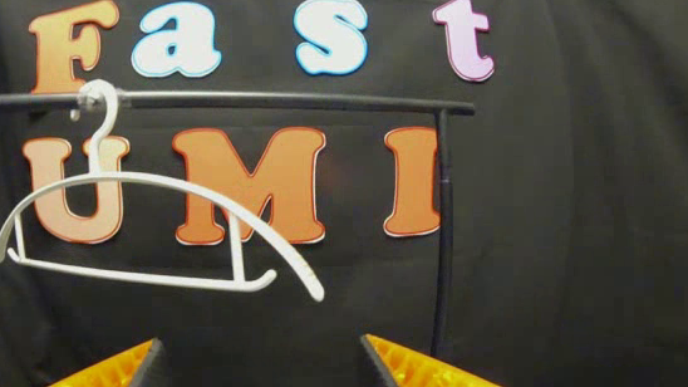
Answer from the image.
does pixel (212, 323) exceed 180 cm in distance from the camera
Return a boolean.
false

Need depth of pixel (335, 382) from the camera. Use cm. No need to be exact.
100 cm

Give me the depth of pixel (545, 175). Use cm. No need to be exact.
117 cm

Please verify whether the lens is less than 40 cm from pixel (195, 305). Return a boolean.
false

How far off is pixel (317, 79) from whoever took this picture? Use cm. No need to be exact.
101 cm

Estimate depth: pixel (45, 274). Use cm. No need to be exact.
82 cm

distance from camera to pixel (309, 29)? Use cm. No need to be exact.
100 cm

